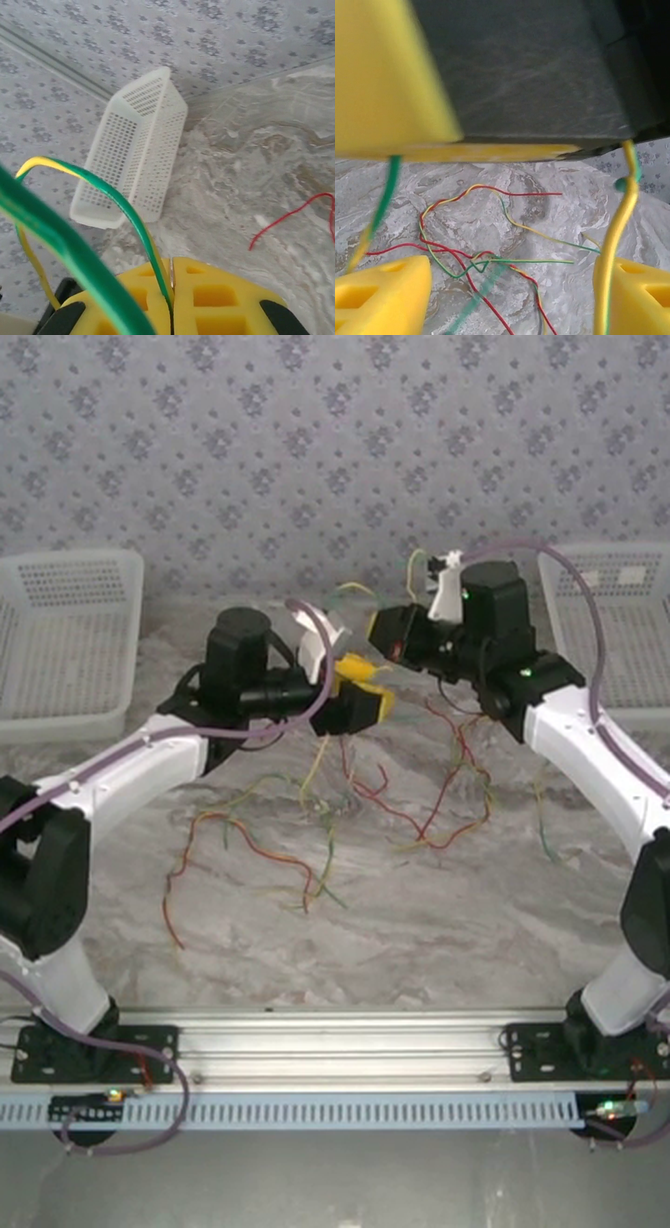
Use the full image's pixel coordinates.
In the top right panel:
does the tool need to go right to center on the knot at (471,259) Nope
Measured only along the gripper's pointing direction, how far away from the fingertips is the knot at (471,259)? About 0.204 meters, forward only.
